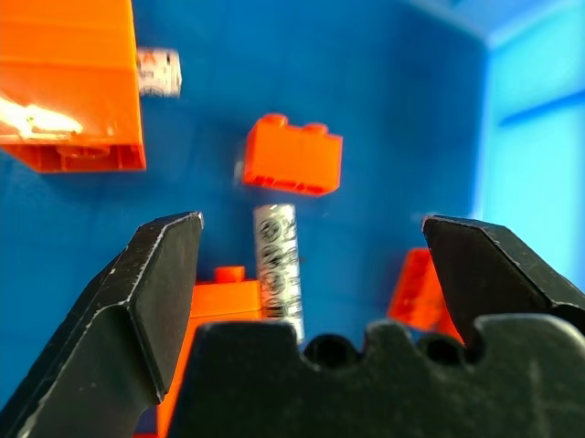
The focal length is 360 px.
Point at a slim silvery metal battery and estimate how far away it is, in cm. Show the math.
Pixel: (275, 221)
Edges: (258, 275), (299, 272)
Size in the image = √((299 - 258)² + (275 - 272)²) = 41 px
True size ≈ 1.3 cm
Depth = focal length · true size / size in the image = 360 · 1.3 / 41 = 11.4 cm
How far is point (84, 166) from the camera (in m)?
0.102
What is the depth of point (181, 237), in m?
0.093
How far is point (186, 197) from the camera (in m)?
0.119
